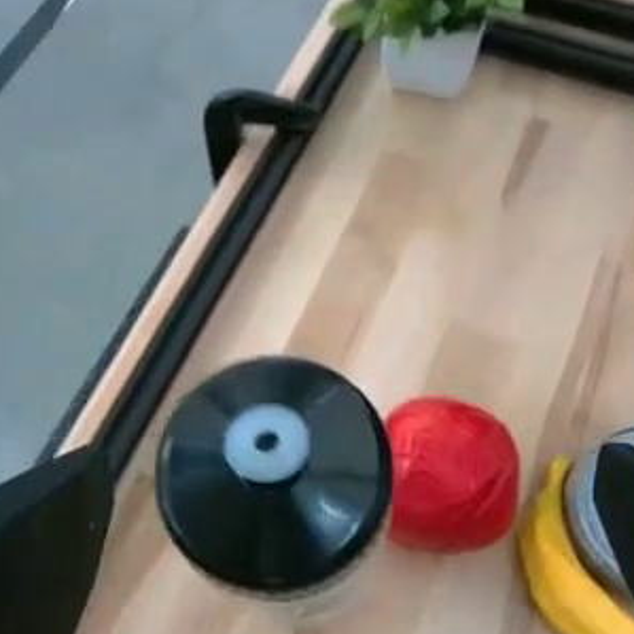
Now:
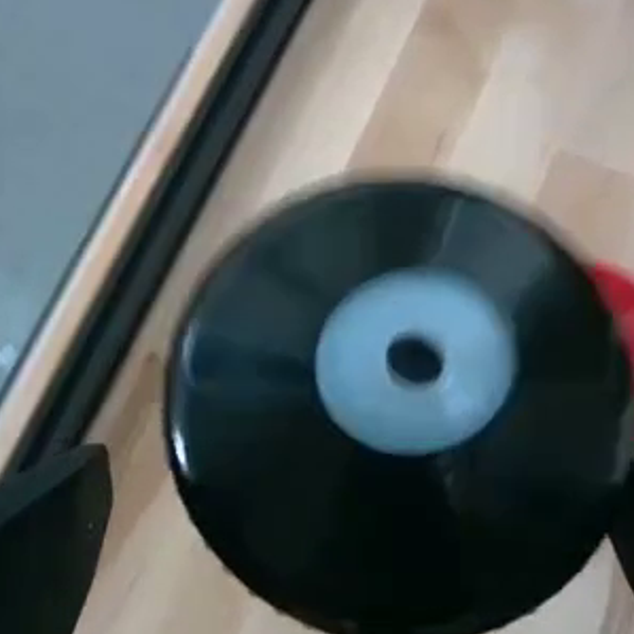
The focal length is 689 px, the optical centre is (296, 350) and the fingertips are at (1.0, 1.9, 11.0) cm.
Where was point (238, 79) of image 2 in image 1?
[210, 272]
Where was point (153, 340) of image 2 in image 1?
[142, 463]
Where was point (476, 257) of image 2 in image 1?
[303, 400]
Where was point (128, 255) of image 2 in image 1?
[124, 399]
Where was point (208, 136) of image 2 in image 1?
[187, 313]
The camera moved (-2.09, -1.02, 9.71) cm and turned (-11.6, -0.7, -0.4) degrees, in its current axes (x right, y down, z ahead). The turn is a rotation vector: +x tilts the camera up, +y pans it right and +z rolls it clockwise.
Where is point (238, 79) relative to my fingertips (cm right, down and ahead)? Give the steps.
Same point in image 1: (210, 272)
Lens distortion: small
Without the rotation = (210, 272) rotated by (11.6, 0.7, 0.4) degrees = (216, 125)
Shift in y = 125 - 79 = 46 px
Pixels from centre = 125 - 350 = -225 px
Depth = (focal length · move down - pixels from centre · move ahead) / shift = (689 · (-1.02) - (-225) · 9.71) / 46 = (-702.78 - (-2184.75)) / 46 = 1481.97 / 46 = 32.2 cm
Right of the camera = (x - centre x) · depth / focal length = (238 - 296) · 32.2 / 689 = -2.7 cm
Down from the camera = (y - centre y) · depth / focal length = (79 - 350) · 32.2 / 689 = -12.7 cm
From the fingertips = (right, down, depth) - fingertips = (-2.7, -12.7, 32.2) - (1.0, 1.9, 11.0) = (-3.7, -14.6, 21.2) cm
If I closed now, would that point be between the fingertips? no
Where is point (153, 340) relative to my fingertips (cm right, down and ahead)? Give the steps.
Same point in image 1: (142, 463)
Lens distortion: small, but there's too little parallax to triangulate reliably
Depth ≈ 31.4 cm
Right of the camera = (x - centre x) · depth / focal length = (153 - 296) · 31.4 / 689 = -6.5 cm
Down from the camera = (y - centre y) · depth / focal length = (340 - 350) · 31.4 / 689 = -0.5 cm
From the fingertips = (right, down, depth) - fingertips = (-6.5, -0.5, 31.4) - (1.0, 1.9, 11.0) = (-7.5, -2.4, 20.4) cm
If I closed now, would that point be between the fingertips? no
